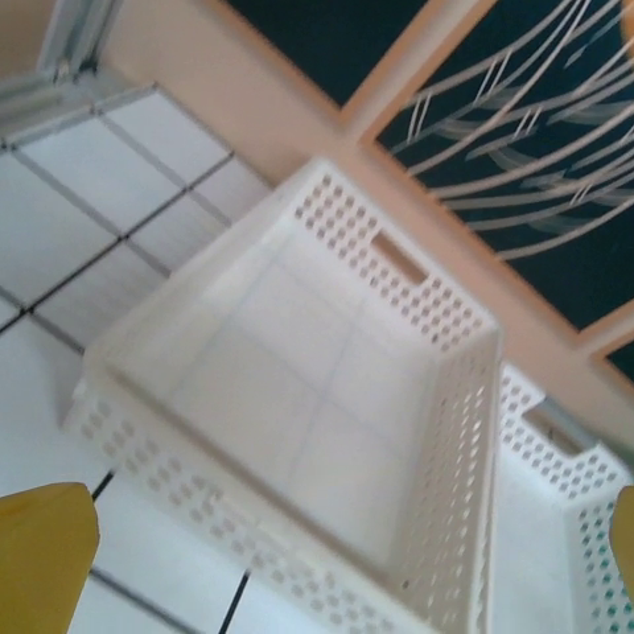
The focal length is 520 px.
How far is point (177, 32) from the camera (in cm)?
49.3
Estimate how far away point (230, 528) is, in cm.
27.9
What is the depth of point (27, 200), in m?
0.357
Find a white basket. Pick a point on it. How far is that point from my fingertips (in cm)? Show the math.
Where the fingertips would meet: pixel (354, 510), depth ≈ 9.4 cm
White basket: pixel (297, 395), depth ≈ 41.3 cm
Ahead = object depth - fingertip depth = 41.3 - 9.4 = 31.9 cm
Right of the fingertips ≈ -4.0 cm
Down from the fingertips ≈ 2.5 cm
Distance = √(ahead² + right² + down²) = √(31.9² + (-4.0)² + 2.5²) = 32.2 cm
